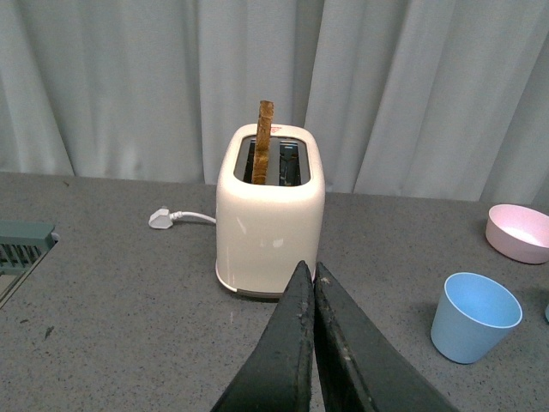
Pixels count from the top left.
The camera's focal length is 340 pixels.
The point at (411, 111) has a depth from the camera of 0.590m.
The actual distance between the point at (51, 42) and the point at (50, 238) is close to 0.328m.
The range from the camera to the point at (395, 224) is 0.628m.
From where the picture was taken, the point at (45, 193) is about 0.643m away.
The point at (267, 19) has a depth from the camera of 0.528m.
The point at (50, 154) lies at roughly 0.669m from the camera.
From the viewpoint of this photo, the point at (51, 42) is 0.569m away.
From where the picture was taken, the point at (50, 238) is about 0.540m away.
